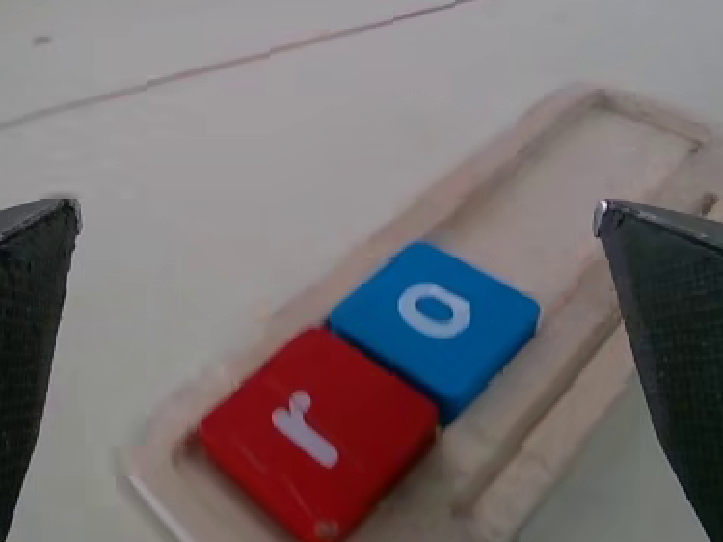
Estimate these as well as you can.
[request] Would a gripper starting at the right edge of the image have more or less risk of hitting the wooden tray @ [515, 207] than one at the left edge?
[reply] more
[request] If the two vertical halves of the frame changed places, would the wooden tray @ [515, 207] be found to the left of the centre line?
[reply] yes
